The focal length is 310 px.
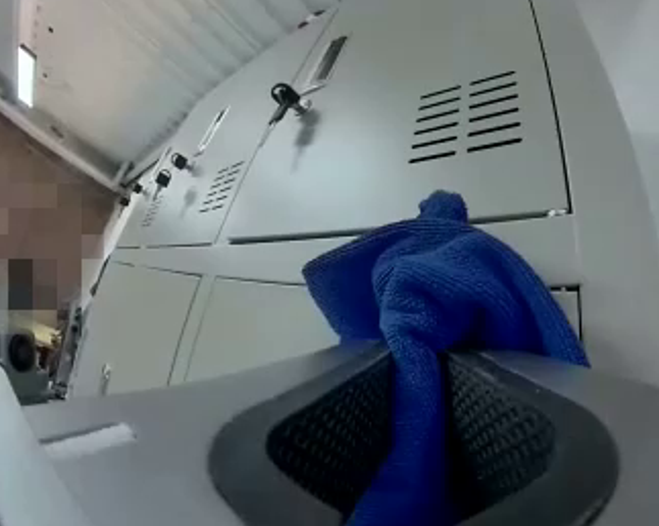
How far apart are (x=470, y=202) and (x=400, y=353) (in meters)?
0.076

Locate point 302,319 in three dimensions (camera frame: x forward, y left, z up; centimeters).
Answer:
(18.2, 1.5, -3.1)

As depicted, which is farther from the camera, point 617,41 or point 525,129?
point 617,41

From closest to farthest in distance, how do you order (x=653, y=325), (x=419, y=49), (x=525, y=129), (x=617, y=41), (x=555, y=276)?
(x=653, y=325), (x=555, y=276), (x=525, y=129), (x=419, y=49), (x=617, y=41)

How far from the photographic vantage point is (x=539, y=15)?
12.8 cm

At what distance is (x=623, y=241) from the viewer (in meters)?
0.078

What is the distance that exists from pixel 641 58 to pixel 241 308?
928mm

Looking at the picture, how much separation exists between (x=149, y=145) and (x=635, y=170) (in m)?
4.062

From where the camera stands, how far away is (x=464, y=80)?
15.7 centimetres

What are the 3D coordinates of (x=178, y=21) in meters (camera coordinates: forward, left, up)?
(1.604, 1.084, 1.441)

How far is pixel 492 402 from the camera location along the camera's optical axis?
7.5 cm

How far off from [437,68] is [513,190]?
0.407ft

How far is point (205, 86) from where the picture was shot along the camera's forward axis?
2.135 metres

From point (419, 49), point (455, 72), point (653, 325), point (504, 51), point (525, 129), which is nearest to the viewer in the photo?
point (653, 325)

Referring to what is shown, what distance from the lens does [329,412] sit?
0.259 feet

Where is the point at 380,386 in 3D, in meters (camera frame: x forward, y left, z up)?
(0.097, -0.014, -0.039)

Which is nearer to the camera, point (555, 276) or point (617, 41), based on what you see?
point (555, 276)

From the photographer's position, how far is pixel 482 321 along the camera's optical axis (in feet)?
0.310

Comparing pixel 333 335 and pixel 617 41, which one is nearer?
pixel 333 335

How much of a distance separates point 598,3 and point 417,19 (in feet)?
2.985

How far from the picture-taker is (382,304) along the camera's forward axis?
0.357 feet

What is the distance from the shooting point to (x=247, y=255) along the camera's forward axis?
250 mm

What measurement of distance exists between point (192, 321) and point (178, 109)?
2882mm
